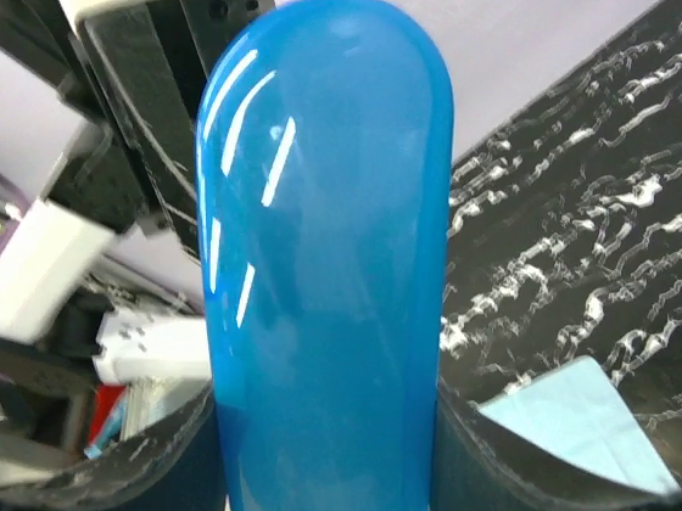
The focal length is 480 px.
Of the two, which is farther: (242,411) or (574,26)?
(574,26)

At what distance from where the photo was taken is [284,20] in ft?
0.28

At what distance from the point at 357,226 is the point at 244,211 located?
0.02 m

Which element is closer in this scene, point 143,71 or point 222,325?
point 222,325

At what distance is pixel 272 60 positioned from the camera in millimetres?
87

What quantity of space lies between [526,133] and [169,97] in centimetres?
28.7

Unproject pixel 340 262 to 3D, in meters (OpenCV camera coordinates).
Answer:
(0.000, 0.001, 0.097)

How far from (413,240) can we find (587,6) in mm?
362

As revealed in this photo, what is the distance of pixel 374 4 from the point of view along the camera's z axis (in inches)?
3.47

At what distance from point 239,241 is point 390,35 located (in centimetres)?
4.9

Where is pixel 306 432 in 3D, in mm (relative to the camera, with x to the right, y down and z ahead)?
(-8, 39, 106)

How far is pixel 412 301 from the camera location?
0.10 m

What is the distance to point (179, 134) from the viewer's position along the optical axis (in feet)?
0.51

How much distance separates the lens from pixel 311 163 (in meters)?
0.09

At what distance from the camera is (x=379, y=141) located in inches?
3.67

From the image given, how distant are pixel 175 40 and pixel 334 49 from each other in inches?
3.50

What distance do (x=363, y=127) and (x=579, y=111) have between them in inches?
11.97

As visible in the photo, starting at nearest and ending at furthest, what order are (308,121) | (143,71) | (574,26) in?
(308,121) < (143,71) < (574,26)

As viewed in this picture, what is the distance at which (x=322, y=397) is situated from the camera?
0.342ft

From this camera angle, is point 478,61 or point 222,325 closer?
point 222,325

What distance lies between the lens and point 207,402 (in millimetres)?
107

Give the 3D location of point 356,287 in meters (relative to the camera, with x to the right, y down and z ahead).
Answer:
(0.003, 0.007, 0.099)

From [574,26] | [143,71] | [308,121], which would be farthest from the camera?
[574,26]
